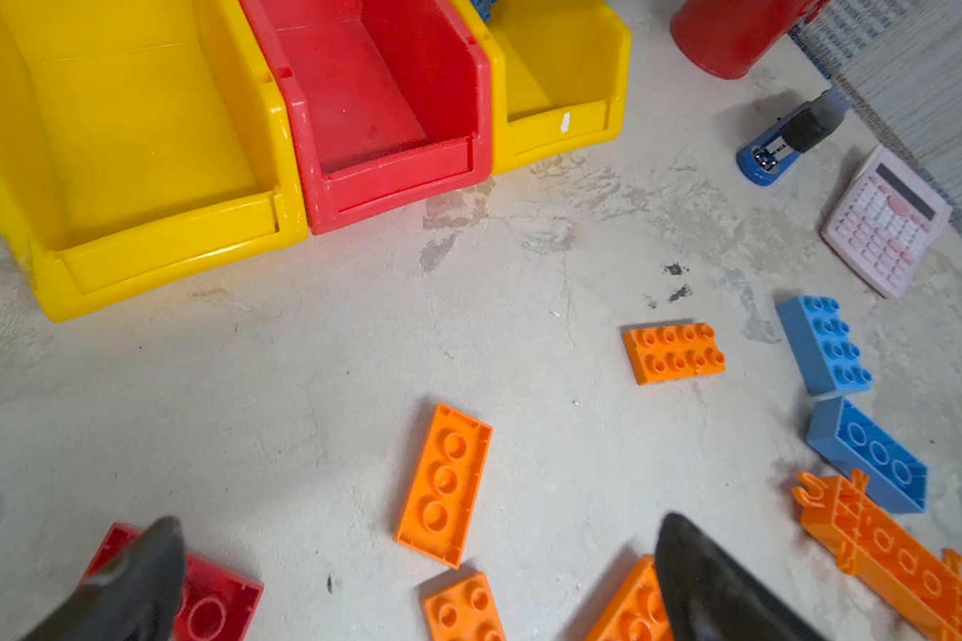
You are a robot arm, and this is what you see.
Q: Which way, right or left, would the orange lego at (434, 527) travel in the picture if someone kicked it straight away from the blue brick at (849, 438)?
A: left
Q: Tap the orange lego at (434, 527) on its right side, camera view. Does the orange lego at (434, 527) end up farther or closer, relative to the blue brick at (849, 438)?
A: farther
